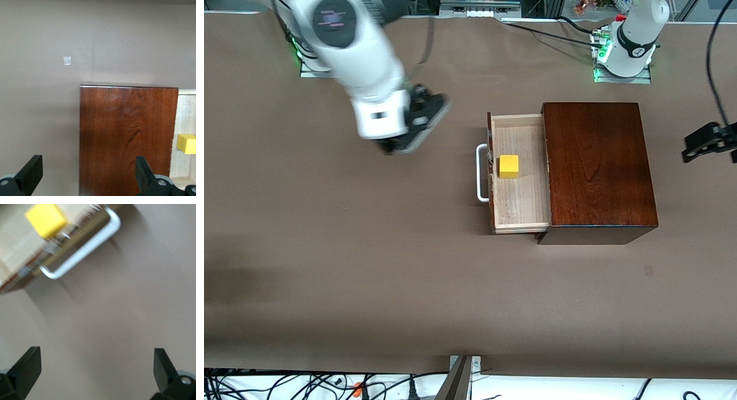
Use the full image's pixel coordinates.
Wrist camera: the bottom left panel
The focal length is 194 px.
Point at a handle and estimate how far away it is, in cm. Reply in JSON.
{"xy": [83, 252], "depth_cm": 34.3}
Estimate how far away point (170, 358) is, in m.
0.473
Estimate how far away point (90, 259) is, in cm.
48.0
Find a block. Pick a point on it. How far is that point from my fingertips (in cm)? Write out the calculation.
Where the fingertips would meet: pixel (99, 352), depth ~ 16.4 cm
Block: pixel (46, 217), depth ~ 32.4 cm
Forward = object depth - fingertip depth = 32.4 - 16.4 = 16.0 cm
Right of the fingertips ~ -9.9 cm
Down from the fingertips ~ -16.9 cm
Straight-line distance = sqrt(forward**2 + right**2 + down**2) = sqrt(16.0**2 + (-9.9)**2 + (-16.9)**2) = 25.3 cm
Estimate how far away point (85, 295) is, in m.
0.490
